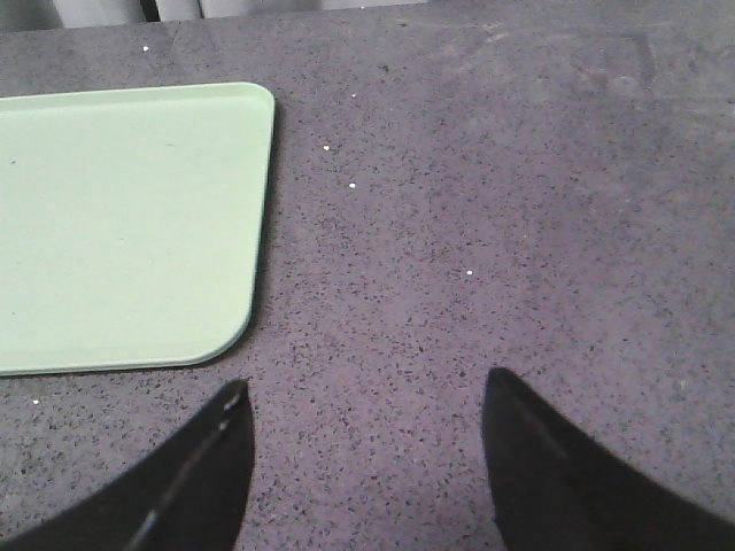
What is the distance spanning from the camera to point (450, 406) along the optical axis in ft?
0.980

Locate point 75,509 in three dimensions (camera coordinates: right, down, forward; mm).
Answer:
(-36, 31, 71)

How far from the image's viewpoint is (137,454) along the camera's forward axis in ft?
0.962

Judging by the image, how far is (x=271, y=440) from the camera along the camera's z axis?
293mm

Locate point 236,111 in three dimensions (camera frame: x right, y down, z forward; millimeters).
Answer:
(-106, -125, 471)

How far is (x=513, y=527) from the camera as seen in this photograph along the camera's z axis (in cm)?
9.6

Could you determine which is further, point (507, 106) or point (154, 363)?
point (507, 106)

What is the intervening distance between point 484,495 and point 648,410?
97mm

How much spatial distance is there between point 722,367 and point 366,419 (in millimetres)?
192

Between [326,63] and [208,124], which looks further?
[326,63]

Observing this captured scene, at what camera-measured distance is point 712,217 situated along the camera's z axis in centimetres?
37.0

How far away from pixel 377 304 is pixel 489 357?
73 mm

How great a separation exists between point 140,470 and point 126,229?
1.127 ft

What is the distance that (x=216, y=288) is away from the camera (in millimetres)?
354

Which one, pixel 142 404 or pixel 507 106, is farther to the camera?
pixel 507 106

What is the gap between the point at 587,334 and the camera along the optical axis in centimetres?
32.2

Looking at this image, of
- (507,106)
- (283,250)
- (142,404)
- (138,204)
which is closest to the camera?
(142,404)

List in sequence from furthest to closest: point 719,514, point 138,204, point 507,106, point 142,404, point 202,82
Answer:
point 202,82 → point 507,106 → point 138,204 → point 142,404 → point 719,514

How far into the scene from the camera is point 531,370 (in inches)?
12.18

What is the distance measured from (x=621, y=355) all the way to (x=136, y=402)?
267 millimetres

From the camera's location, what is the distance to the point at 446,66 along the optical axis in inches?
19.63

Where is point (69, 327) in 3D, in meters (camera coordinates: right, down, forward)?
(-0.177, 0.039, 0.342)

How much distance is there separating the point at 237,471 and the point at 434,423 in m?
0.211
